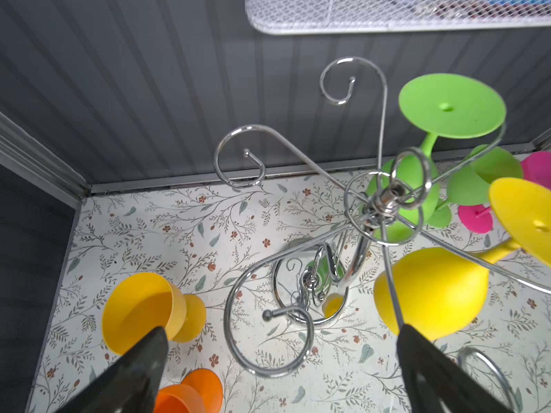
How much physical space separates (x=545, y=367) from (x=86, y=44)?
86.5 centimetres

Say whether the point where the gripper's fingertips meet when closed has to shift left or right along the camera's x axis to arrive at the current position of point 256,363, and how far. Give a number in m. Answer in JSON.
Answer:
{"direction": "left", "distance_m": 0.033}

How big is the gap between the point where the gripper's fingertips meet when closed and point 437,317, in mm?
188

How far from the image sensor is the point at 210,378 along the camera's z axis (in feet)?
1.265

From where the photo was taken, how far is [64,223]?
1.728 feet

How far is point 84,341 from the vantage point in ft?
1.341

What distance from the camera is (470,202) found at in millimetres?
405

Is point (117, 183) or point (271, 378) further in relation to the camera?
point (117, 183)

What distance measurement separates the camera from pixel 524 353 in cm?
40.1

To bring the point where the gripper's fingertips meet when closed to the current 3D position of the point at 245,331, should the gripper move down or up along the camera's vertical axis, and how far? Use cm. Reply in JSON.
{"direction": "down", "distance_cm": 15.9}

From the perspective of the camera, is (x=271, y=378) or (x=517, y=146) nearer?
(x=271, y=378)

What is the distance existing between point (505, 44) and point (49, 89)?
0.730m

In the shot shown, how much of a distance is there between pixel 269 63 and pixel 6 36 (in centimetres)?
33.1

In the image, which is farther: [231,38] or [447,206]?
[447,206]

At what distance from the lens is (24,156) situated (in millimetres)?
431

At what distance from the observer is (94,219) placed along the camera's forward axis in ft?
1.656

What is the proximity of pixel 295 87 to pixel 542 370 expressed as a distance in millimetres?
632

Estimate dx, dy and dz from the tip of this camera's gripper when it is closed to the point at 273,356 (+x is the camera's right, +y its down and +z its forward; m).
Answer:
(-0.004, 0.192, 0.307)

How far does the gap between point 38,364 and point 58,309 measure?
0.080 meters

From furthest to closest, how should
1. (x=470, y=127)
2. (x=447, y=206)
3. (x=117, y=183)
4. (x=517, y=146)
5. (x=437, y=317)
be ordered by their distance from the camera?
(x=517, y=146)
(x=117, y=183)
(x=447, y=206)
(x=437, y=317)
(x=470, y=127)

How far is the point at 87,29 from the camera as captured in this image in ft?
0.985

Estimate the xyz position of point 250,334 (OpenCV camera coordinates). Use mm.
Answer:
(-43, 213, 415)

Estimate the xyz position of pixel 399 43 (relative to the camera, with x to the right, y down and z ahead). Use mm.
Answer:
(194, -238, 357)

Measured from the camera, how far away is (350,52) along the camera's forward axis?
1.184ft

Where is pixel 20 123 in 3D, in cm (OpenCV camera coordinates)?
(-43.1, -13.2, 40.5)

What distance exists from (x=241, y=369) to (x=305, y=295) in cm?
15.6

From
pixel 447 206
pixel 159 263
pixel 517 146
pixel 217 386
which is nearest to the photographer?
pixel 217 386
